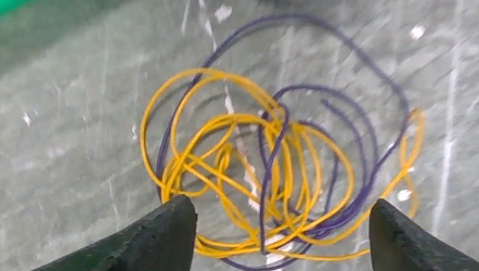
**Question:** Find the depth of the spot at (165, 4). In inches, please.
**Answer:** 9.4 inches

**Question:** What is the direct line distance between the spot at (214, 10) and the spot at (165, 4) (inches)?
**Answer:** 0.9 inches

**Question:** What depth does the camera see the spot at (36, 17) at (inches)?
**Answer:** 9.0 inches

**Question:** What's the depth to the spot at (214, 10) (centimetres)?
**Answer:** 24.3 centimetres

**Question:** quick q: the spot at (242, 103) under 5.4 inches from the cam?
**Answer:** no

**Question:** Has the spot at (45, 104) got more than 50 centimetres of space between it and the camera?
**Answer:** no

